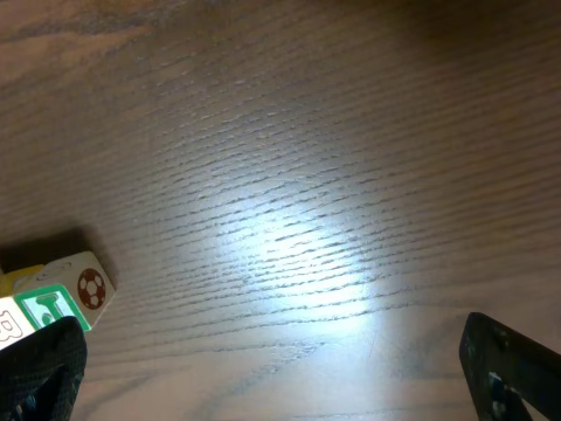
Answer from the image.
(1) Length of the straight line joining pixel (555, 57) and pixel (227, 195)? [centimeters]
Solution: 15.0cm.
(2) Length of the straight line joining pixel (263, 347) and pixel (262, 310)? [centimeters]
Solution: 2.7cm.
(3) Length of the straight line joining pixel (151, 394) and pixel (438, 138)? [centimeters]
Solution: 22.6cm.
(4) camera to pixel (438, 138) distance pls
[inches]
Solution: 6.7in.
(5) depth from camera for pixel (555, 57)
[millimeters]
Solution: 156mm.
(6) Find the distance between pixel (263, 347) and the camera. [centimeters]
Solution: 22.1cm.
